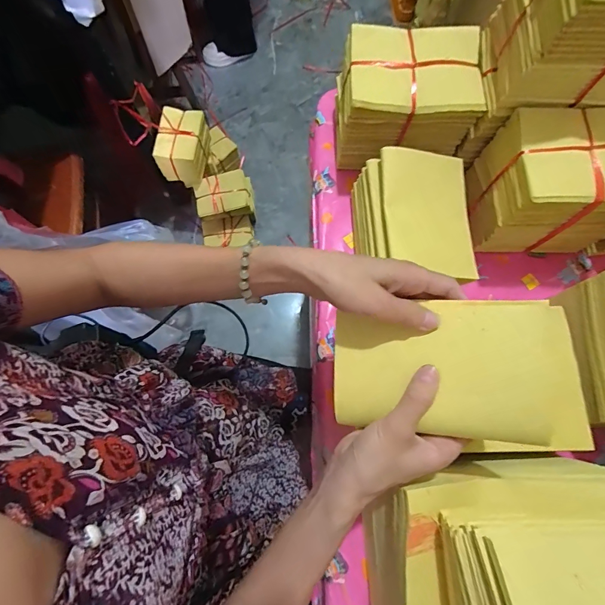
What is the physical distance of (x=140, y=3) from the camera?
2.945 feet

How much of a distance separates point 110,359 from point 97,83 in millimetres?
816

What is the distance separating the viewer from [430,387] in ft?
0.896

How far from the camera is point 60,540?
0.192 m

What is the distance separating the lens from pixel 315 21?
1515 millimetres

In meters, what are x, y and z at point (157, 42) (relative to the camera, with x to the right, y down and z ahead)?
(-0.413, -0.742, 0.997)

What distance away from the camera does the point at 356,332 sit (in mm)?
305

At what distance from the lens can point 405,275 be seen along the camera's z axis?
0.274m

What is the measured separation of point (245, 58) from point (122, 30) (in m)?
0.594

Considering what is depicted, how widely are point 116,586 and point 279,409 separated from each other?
39.6 cm

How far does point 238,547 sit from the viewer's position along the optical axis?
452 millimetres

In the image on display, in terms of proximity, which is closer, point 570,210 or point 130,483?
point 130,483

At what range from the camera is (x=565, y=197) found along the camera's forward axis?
36.9 cm

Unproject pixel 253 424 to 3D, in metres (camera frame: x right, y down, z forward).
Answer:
(-0.074, 0.186, 0.533)

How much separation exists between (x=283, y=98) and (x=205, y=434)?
1.409 m

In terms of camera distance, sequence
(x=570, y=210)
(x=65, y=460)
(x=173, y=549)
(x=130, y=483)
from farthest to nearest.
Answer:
1. (x=570, y=210)
2. (x=173, y=549)
3. (x=130, y=483)
4. (x=65, y=460)

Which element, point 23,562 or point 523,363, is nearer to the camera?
point 23,562

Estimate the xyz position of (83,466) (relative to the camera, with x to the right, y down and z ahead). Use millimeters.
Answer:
(-138, 104, 221)

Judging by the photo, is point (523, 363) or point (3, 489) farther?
point (523, 363)

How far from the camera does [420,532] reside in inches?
11.03

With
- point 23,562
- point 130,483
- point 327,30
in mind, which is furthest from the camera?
point 327,30

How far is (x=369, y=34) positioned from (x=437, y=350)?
0.395 m

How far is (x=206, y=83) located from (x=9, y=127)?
81.1 centimetres
